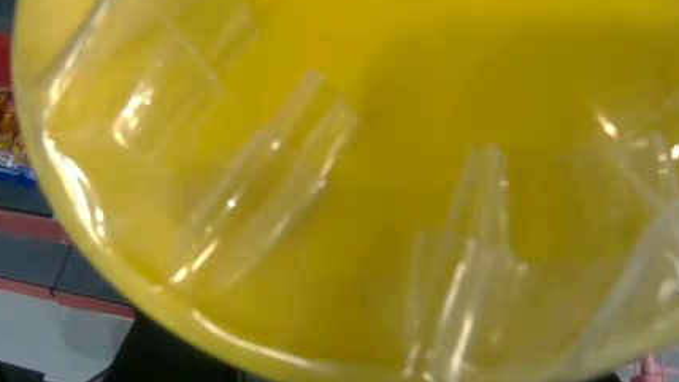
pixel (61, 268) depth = 110.3cm
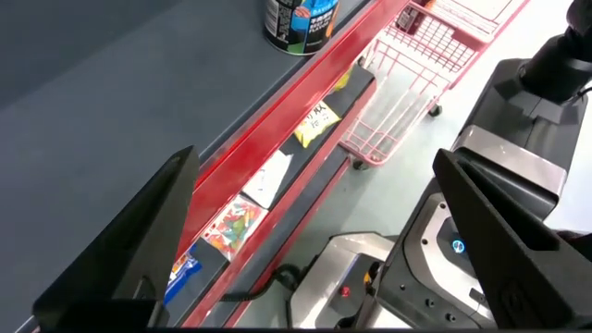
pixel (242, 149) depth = 24.4cm
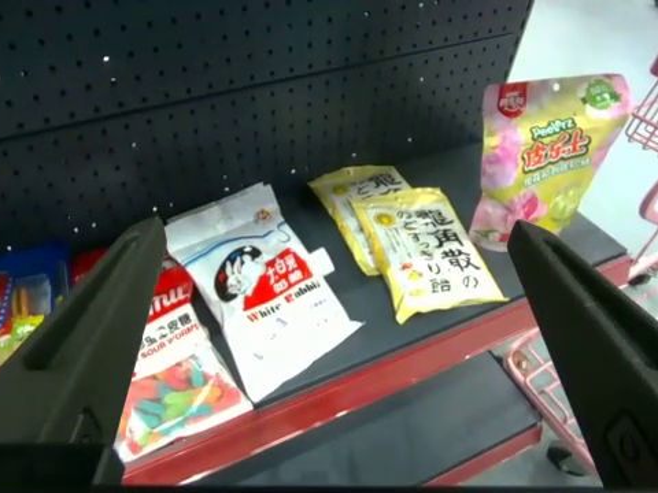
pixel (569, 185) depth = 55.0cm
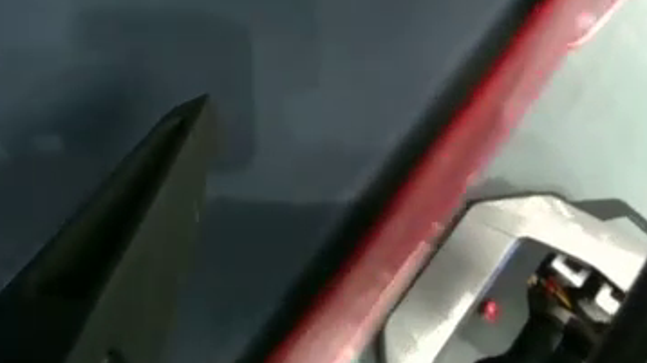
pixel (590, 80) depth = 121.6cm
